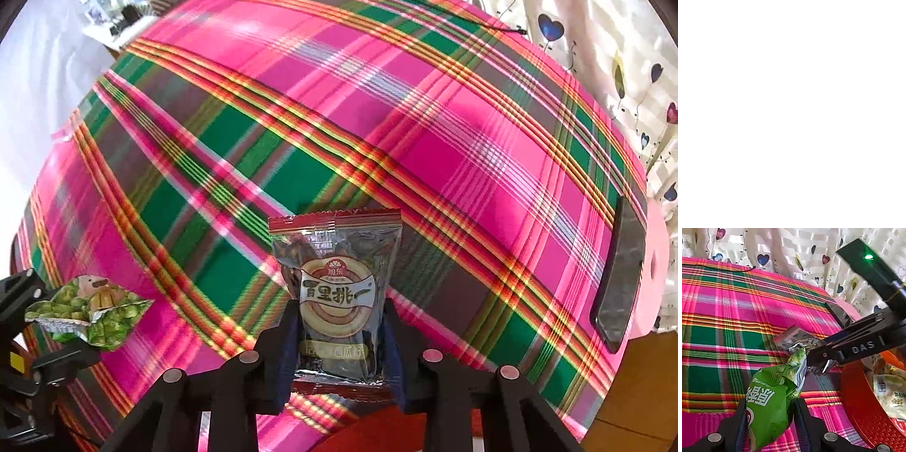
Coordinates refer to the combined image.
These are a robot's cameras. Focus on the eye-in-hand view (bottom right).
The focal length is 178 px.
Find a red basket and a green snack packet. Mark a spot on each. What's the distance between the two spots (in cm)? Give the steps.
Red basket: at (863, 412), depth ≈ 20.5 cm
Green snack packet: at (771, 404), depth ≈ 9.8 cm
Difference across the image ≈ 13.1 cm
Depth difference = 20.5 - 9.8 = 10.7 cm
Total distance = √(difference across the image² + depth difference²) = √(13.1² + 10.7²) = 16.9 cm
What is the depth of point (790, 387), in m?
0.107
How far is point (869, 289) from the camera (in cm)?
81.0
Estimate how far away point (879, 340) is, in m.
0.134
